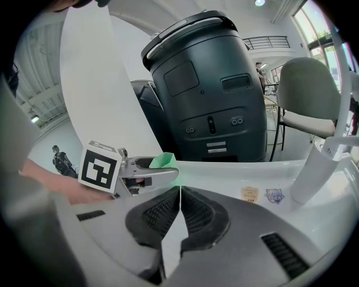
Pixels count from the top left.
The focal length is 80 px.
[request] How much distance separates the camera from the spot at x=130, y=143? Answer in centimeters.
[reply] Measured from the camera, the spot at x=130, y=143 is 26.5 cm away.
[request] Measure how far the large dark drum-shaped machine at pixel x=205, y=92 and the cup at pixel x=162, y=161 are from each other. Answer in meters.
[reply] The cup at pixel x=162, y=161 lies at a distance from the large dark drum-shaped machine at pixel x=205, y=92 of about 0.314 m.
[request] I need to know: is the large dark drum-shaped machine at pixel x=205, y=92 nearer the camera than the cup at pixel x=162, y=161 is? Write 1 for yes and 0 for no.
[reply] 0
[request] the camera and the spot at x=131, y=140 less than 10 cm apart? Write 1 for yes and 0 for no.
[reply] 0
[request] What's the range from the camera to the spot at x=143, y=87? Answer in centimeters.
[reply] The spot at x=143, y=87 sits 59.4 cm from the camera.
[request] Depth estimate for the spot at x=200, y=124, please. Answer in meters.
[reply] From the viewpoint of this photo, the spot at x=200, y=124 is 0.397 m away.
